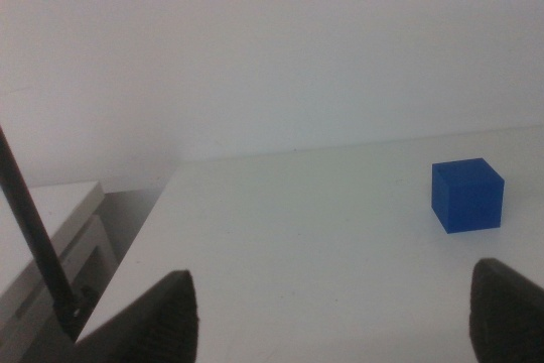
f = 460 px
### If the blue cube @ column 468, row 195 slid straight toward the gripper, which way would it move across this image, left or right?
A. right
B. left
B

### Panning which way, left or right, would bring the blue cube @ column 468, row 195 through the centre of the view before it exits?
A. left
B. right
B

